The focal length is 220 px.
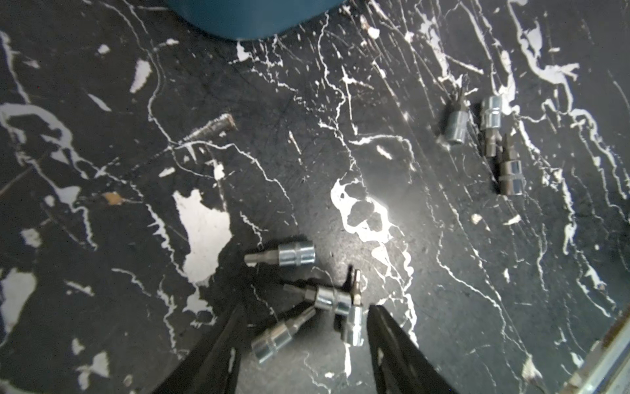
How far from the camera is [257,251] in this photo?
10.9 cm

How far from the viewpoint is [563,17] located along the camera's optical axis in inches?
6.23

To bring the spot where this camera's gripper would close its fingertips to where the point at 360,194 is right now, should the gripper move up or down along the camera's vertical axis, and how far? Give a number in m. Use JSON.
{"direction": "up", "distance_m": 0.049}

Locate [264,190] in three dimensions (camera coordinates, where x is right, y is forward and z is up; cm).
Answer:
(-2.2, 11.1, 0.1)

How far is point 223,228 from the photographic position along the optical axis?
0.106m

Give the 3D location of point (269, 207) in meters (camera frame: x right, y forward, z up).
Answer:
(-0.020, 0.111, -0.007)

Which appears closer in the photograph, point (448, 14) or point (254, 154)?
point (254, 154)

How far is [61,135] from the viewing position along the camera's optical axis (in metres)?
0.093

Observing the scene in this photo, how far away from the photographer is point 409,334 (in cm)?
12.7

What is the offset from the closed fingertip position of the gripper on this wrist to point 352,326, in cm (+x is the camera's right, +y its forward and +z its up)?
(2.3, 2.2, -1.6)

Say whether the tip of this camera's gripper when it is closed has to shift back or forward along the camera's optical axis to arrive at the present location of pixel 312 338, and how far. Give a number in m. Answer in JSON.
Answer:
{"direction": "forward", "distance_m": 0.019}

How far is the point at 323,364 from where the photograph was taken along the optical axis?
11.5cm

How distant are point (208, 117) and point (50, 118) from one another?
0.063 metres

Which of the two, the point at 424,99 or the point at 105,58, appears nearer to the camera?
the point at 105,58

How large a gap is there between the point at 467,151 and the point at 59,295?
0.219 m

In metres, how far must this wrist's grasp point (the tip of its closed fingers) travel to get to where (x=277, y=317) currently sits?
0.024

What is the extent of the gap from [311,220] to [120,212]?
0.087m

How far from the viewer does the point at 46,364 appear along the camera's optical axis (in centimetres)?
9.1

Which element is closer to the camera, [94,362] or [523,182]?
[94,362]

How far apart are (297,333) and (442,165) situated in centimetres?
12.2

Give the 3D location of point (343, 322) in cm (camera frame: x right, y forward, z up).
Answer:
(1.9, 11.8, -6.5)

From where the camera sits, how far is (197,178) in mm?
104

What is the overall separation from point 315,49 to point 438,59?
0.257 ft

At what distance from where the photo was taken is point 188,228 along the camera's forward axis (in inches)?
4.06

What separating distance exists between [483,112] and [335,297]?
137 mm
